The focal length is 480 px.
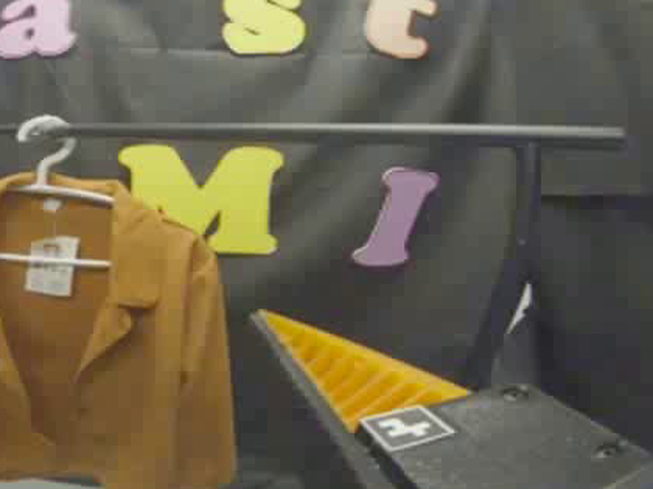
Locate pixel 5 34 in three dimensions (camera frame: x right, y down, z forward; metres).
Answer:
(-0.742, -0.590, 0.839)

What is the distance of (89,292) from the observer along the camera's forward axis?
1.556 feet

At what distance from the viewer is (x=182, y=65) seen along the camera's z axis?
96.1 cm

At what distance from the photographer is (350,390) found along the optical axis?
11.5cm

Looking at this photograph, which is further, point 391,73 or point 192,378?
point 391,73

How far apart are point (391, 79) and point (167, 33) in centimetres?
54.1

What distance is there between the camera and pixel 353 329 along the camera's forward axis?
113.9 cm

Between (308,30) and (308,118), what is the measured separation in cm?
24.4

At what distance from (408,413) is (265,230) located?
991mm

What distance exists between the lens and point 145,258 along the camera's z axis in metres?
0.472

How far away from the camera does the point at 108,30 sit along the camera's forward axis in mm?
898

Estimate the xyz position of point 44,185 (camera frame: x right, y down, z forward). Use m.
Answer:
(-0.292, -0.068, 0.424)

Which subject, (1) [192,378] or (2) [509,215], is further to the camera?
(2) [509,215]

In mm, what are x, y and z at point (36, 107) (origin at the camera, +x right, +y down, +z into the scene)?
(-660, -364, 902)

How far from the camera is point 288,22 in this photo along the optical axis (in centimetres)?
99.1

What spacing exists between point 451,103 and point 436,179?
20.0 centimetres

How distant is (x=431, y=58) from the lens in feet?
3.369

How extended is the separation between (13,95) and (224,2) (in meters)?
0.586

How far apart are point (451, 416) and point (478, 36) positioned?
115.3cm

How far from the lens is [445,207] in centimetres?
110.8

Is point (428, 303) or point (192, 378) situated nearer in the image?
point (192, 378)
